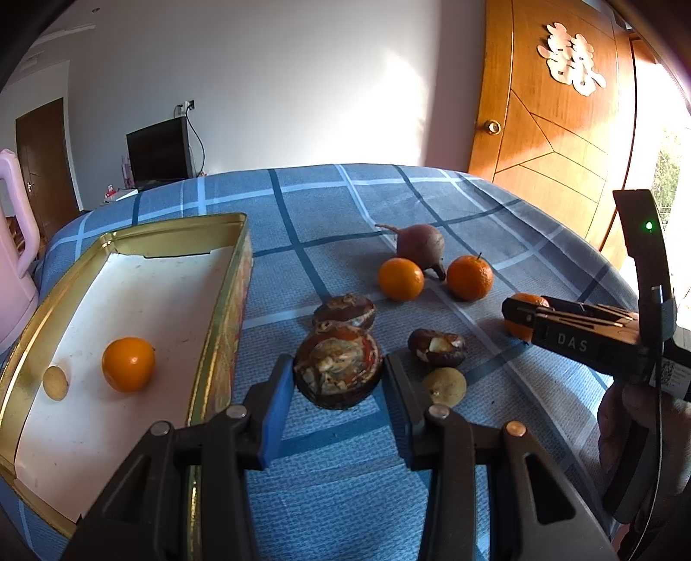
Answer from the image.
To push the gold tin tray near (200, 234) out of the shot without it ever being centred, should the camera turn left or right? right
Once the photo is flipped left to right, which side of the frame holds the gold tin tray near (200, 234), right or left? right
